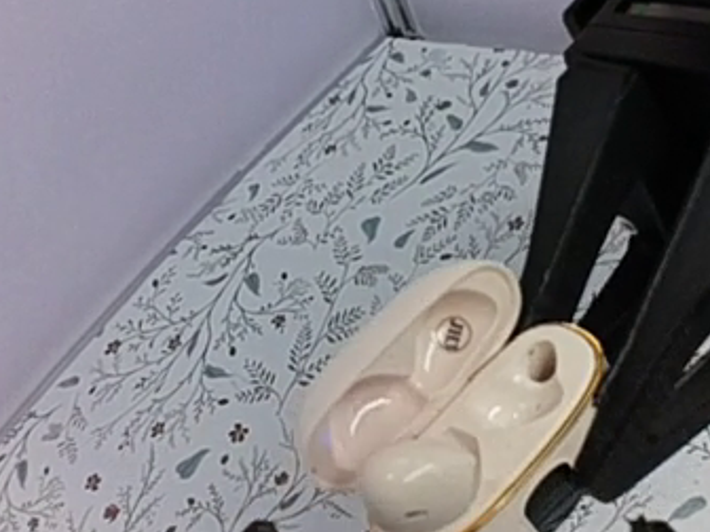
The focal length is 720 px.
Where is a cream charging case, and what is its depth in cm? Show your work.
Pixel: (436, 421)
Edges: (357, 336), (535, 482)
Size in the image = √((535 - 357)² + (482 - 336)²) = 230 px
Actual size ≈ 4.0 cm
Distance = focal length × actual size / size in the image = 720 × 4.0 / 230 = 12.5 cm
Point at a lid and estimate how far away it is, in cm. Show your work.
Pixel: (417, 353)
Edges: (307, 465), (506, 267)
Size in the image = √((506 - 307)² + (465 - 267)²) = 281 px
Actual size ≈ 5.1 cm
Distance = focal length × actual size / size in the image = 720 × 5.1 / 281 = 13.1 cm
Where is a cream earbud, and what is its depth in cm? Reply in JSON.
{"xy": [417, 484], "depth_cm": 10.8}
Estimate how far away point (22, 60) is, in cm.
56.1
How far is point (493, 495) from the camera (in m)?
0.110
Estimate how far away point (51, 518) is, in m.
0.489
